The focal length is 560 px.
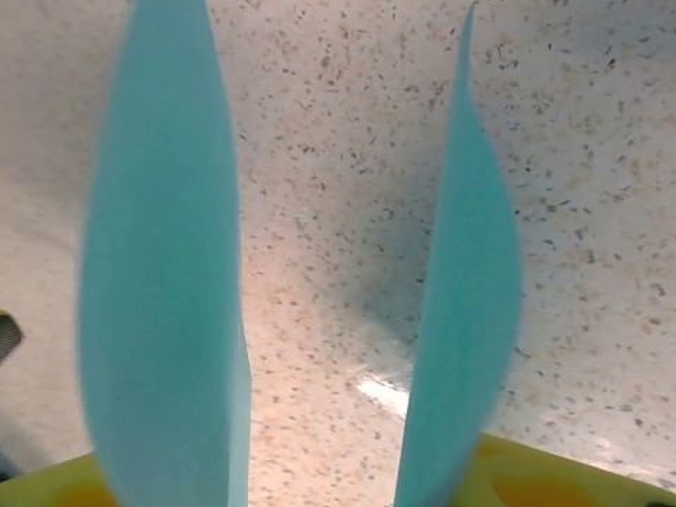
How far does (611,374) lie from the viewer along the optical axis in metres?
0.195

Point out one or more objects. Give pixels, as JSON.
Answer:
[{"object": "paper", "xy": [165, 320]}]

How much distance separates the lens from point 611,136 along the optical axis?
0.604 ft

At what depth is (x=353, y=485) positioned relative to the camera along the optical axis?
0.264m

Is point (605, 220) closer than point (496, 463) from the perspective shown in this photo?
No

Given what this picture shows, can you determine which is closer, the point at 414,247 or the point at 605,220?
the point at 605,220

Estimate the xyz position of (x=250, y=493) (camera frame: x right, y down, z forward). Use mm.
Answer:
(-48, 132, 305)

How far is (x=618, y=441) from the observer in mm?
197

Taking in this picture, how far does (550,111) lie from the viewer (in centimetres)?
19.3

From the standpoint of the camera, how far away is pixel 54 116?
36.4cm

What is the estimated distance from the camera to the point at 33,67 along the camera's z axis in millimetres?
371

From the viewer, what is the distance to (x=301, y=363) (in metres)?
0.271

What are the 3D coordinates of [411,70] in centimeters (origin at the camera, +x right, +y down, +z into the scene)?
(2.9, -7.2, 21.9)

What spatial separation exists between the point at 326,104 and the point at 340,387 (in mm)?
129

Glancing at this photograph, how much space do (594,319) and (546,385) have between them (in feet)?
0.102

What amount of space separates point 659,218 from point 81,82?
1.069 ft

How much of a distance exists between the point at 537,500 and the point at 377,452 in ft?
0.625

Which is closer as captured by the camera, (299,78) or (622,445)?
(622,445)
